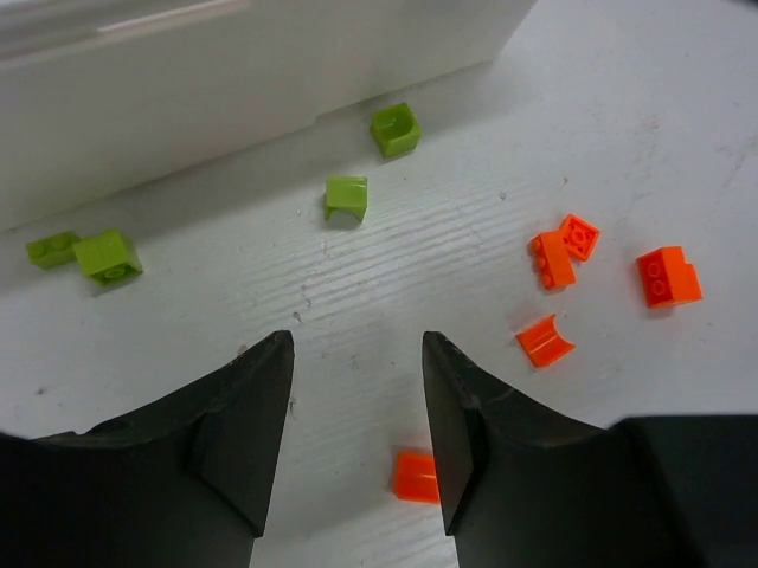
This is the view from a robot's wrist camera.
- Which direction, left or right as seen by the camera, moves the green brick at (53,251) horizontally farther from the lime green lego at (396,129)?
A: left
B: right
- A
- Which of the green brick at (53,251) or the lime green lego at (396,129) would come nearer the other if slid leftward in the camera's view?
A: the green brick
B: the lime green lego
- B
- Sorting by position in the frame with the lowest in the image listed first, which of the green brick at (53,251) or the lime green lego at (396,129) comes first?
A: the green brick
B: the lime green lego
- A
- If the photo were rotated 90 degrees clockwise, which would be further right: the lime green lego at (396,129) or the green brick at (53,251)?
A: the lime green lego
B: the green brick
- A
